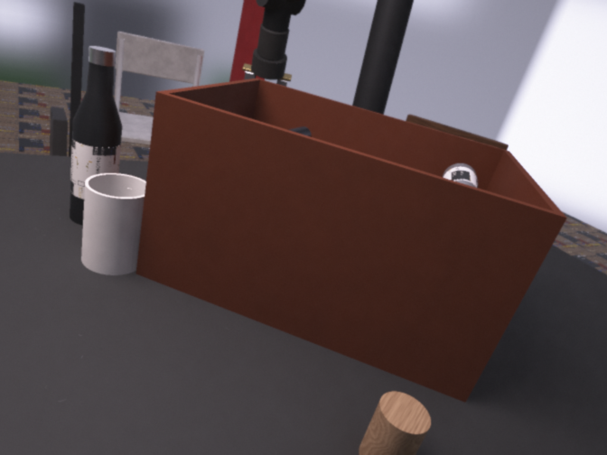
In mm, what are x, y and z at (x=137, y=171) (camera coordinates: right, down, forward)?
(-310, -106, 825)

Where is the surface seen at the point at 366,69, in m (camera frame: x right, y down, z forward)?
(0.103, -0.261, 0.743)

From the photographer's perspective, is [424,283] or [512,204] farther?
[424,283]

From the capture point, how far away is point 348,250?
0.455 meters

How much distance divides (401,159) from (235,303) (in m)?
0.353

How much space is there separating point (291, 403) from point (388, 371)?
0.129 meters

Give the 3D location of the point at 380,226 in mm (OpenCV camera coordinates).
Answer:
(75, -1, 437)

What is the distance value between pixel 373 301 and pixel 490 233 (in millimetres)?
132

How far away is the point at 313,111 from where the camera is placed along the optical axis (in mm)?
706

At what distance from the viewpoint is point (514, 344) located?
613mm

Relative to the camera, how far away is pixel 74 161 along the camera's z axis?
57.1cm

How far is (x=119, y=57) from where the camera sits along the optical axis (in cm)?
215.5

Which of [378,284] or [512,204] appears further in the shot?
[378,284]

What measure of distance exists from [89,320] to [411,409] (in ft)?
1.045

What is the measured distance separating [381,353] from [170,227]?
0.891 ft

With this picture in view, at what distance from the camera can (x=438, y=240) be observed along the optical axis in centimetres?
42.8

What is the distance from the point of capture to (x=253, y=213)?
46.7 centimetres

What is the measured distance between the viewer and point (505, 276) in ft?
1.392

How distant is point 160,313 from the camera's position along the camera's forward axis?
0.482 metres

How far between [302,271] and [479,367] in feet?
0.672
